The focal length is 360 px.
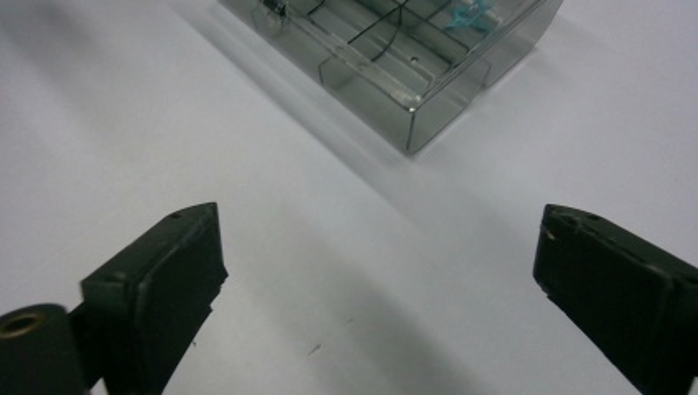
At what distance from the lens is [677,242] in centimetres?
16.1

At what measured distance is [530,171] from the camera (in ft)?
0.588

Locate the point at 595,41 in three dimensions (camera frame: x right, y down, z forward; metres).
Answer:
(0.147, -0.093, 0.212)

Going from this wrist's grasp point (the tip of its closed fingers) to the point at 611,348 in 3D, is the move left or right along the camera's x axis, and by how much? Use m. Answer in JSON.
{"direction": "right", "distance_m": 0.043}

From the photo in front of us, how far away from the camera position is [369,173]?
0.184m

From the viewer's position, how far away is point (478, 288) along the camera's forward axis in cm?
15.7

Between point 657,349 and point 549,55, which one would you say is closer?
point 657,349

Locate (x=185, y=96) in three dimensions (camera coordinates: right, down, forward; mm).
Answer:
(-97, -60, 212)

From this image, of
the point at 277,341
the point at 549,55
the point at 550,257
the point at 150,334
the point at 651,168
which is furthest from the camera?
the point at 549,55

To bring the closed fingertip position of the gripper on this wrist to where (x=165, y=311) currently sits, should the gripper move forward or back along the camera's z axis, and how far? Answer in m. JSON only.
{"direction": "back", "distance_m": 0.047}

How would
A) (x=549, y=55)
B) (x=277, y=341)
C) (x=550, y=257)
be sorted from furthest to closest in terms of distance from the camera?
(x=549, y=55), (x=277, y=341), (x=550, y=257)

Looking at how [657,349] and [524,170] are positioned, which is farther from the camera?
[524,170]

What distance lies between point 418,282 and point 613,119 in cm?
13.9

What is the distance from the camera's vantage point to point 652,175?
0.575 feet

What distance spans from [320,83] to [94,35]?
0.536 ft

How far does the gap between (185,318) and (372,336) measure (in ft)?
0.318

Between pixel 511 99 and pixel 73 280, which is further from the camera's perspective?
pixel 511 99

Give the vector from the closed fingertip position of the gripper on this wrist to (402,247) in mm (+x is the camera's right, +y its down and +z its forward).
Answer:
(16, 17, 55)

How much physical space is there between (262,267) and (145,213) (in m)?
0.070

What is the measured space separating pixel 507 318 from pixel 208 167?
16.3cm

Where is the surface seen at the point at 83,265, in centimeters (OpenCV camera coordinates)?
(-12.8, 3.3, 17.1)

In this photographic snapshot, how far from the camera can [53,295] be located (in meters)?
0.166

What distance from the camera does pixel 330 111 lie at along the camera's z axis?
20.1cm

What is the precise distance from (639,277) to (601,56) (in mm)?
196

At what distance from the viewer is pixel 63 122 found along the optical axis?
20.9 centimetres

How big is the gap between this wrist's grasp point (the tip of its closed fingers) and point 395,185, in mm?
71

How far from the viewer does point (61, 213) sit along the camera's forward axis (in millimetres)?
184
